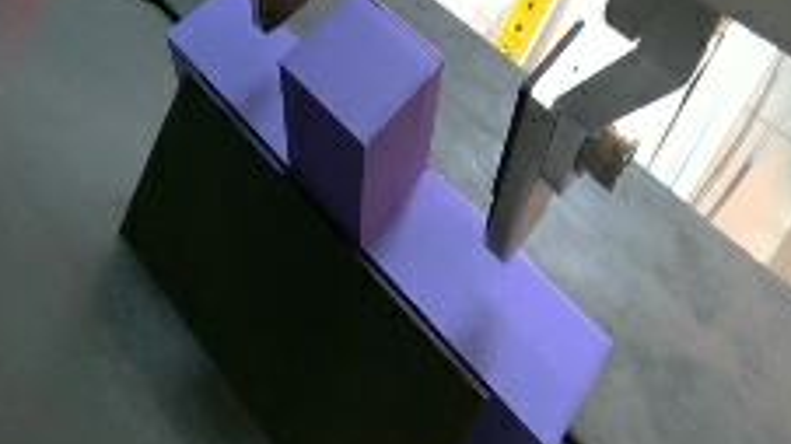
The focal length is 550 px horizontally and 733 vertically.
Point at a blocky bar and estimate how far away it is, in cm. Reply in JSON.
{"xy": [362, 117], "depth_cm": 13.0}
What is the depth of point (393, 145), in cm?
13.9
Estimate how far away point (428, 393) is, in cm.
13.9
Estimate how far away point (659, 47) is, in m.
0.087
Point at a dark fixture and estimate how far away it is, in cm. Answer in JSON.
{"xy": [267, 319], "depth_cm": 16.1}
